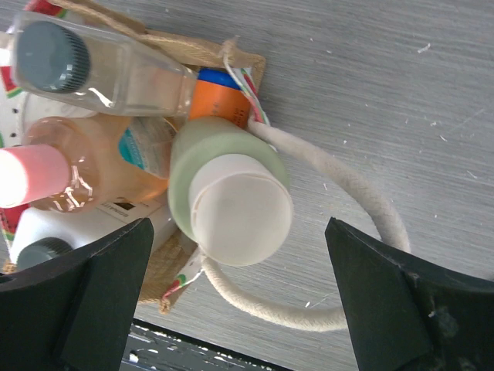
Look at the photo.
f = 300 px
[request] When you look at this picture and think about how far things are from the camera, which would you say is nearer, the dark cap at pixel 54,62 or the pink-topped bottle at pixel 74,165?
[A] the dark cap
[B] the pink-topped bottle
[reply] A
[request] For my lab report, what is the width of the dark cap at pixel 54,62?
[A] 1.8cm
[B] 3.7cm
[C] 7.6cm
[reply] B
